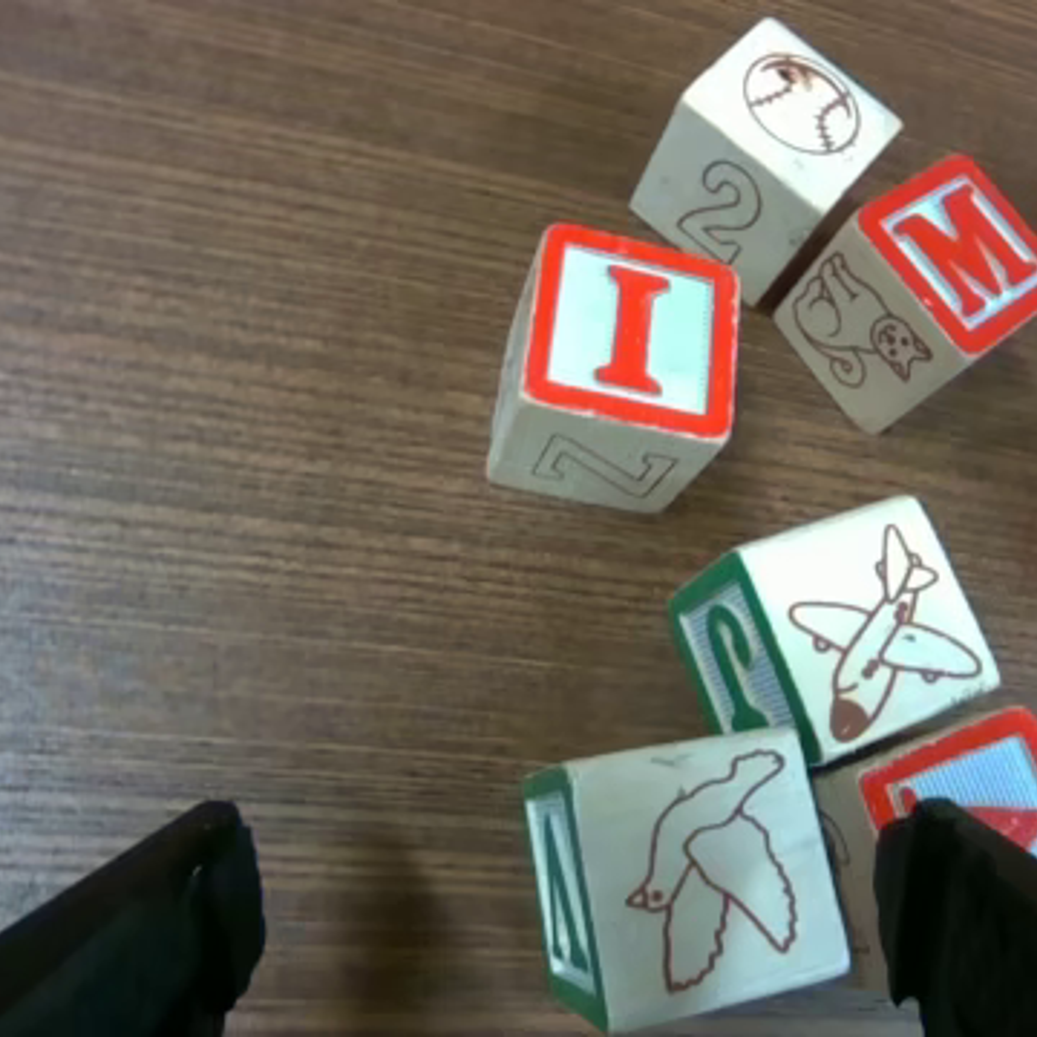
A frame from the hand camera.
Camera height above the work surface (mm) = 143
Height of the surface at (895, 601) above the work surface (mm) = 29
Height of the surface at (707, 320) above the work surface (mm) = 32
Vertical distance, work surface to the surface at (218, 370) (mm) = 0
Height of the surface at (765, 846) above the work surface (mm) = 29
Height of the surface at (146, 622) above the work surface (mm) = 0
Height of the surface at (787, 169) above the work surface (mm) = 32
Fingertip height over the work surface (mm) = 44
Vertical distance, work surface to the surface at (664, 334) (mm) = 32
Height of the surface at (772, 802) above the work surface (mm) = 29
